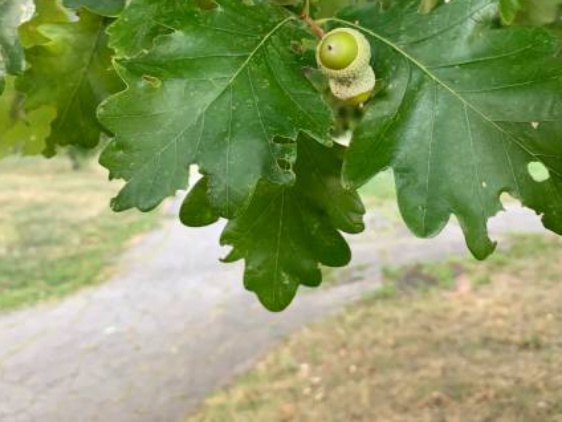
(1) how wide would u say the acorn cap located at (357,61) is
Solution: 1.9 cm.
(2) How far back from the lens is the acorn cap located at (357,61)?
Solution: 45.4 cm.
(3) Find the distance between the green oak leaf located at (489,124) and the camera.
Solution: 45.6 cm.
